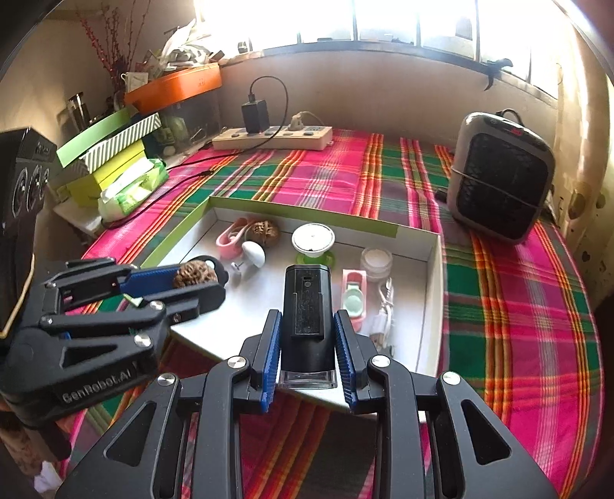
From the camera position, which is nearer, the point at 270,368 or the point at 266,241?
the point at 270,368

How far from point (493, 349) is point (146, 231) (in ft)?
1.371

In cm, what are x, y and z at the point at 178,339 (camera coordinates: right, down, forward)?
(-8.8, 5.7, 14.0)

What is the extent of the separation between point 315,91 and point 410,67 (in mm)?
232

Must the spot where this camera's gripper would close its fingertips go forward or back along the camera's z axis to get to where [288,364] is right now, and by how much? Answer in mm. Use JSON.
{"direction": "back", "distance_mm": 32}

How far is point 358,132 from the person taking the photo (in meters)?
0.456

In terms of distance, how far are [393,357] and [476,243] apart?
0.542 ft

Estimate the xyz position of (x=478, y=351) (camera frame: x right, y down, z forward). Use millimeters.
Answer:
(134, 73, 136)

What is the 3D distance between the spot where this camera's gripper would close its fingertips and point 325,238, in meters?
0.077

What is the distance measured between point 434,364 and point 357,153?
0.359 m

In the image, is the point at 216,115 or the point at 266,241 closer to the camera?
the point at 266,241

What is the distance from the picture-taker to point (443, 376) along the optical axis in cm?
6.4

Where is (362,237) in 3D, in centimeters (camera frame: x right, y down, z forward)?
(5.1, -1.8, 20.7)

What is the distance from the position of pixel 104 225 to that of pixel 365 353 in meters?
0.458

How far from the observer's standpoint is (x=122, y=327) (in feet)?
0.253

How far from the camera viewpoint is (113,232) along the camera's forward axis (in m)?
0.292

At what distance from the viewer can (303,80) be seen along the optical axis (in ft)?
1.465

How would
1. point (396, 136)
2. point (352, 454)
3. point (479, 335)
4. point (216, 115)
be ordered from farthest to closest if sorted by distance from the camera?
1. point (216, 115)
2. point (396, 136)
3. point (479, 335)
4. point (352, 454)

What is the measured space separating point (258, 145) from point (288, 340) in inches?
15.94

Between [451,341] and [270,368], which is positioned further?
[451,341]

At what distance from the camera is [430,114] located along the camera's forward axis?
1.287ft

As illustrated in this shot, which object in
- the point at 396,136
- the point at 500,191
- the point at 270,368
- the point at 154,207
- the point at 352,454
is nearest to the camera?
the point at 270,368

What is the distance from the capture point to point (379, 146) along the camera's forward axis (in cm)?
39.8

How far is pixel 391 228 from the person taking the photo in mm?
188

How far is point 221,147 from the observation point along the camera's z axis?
45.3 cm

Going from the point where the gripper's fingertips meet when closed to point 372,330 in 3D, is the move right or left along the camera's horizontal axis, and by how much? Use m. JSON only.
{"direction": "right", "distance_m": 0.045}

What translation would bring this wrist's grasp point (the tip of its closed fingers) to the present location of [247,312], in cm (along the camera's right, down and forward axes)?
(-4.8, 0.8, 5.3)
